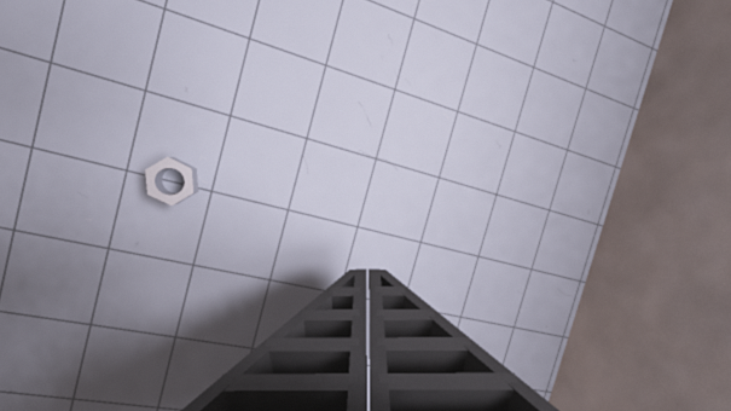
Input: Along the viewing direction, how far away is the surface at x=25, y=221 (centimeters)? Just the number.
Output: 10.7
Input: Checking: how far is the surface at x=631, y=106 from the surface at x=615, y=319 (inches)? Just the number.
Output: 6.9
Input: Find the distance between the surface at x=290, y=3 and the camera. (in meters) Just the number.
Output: 0.116
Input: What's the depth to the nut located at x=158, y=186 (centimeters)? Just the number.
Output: 10.9
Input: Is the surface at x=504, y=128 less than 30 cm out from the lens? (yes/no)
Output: yes
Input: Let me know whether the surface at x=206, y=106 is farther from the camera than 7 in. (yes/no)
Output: no
